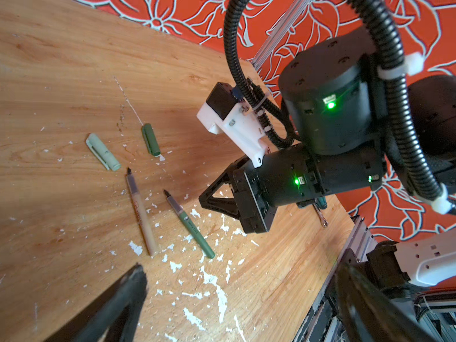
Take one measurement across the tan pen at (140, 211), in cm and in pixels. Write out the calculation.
Real span ≈ 12.2 cm
Opposite edges: (127, 169), (154, 254)
Span in the image = √((154 − 127)² + (254 − 169)²) = 89 px
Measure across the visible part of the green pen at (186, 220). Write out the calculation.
Real span ≈ 12.6 cm
Opposite edges: (164, 189), (213, 257)
Span in the image = √((213 − 164)² + (257 − 189)²) = 84 px
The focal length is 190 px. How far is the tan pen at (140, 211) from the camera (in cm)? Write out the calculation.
Distance from the camera = focal length × real span ÷ span in the image = 190 × 12.2 ÷ 89 = 26.0 cm
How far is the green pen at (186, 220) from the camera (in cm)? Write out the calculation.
Distance from the camera = focal length × real span ÷ span in the image = 190 × 12.6 ÷ 84 = 28.5 cm
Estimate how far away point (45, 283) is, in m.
0.188
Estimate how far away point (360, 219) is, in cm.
70.1
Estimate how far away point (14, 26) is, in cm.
29.4
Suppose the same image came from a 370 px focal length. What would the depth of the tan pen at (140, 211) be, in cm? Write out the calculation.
Distance from the camera = focal length × real span ÷ span in the image = 370 × 12.2 ÷ 89 = 50.7 cm
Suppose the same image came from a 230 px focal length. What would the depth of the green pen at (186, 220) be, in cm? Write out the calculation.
Distance from the camera = focal length × real span ÷ span in the image = 230 × 12.6 ÷ 84 = 34.5 cm
